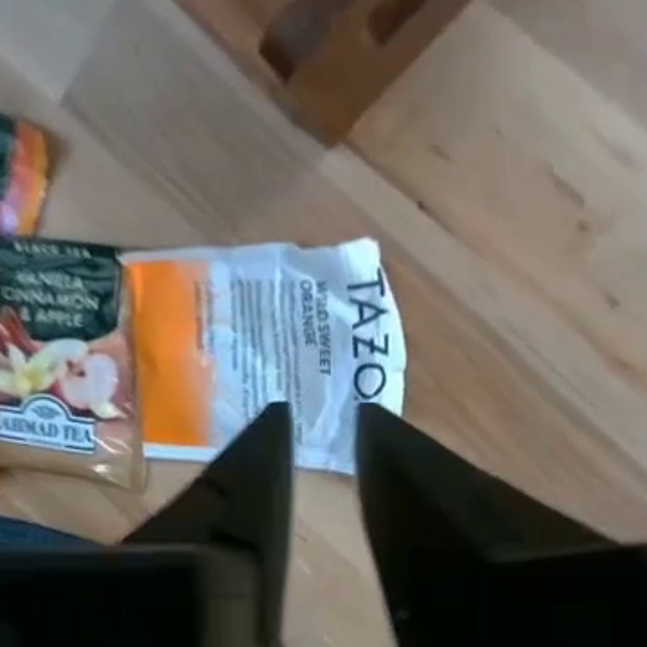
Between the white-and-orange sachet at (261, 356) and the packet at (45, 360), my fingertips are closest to the white-and-orange sachet.
